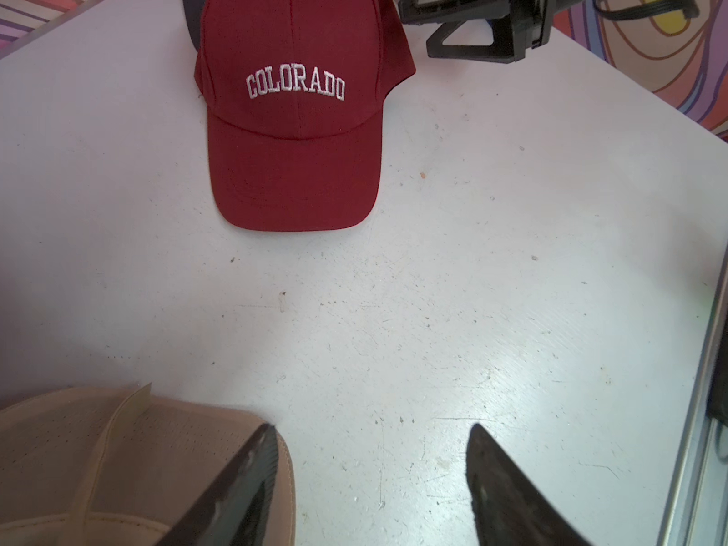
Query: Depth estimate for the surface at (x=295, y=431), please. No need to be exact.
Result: 233mm
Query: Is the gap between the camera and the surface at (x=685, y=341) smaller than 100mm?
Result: no
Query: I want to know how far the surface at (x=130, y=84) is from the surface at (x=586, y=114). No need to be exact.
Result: 511mm
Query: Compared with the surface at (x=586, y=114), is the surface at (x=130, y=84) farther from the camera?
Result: no
